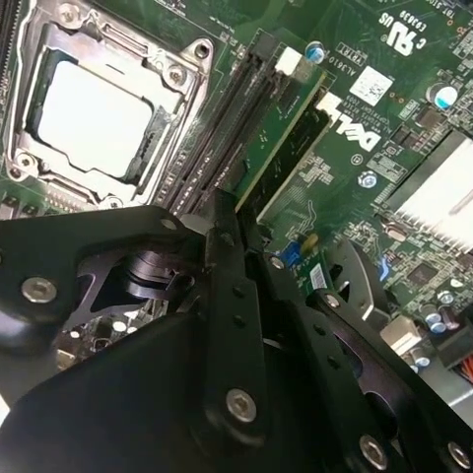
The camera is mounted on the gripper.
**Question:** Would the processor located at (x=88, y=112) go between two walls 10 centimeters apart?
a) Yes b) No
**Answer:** a

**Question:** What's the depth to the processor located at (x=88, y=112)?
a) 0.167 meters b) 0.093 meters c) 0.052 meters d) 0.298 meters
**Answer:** a

